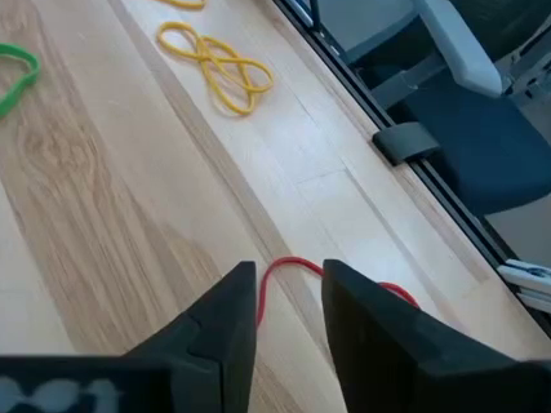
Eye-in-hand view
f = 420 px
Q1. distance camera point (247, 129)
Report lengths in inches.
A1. 9.4 in.

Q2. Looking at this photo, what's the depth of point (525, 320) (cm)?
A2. 24.8 cm.

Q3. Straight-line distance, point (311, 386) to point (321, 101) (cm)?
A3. 18.8 cm.

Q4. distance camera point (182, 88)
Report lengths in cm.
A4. 23.4 cm.

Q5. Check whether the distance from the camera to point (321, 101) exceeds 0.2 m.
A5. Yes.

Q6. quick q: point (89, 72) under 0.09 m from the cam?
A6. No.

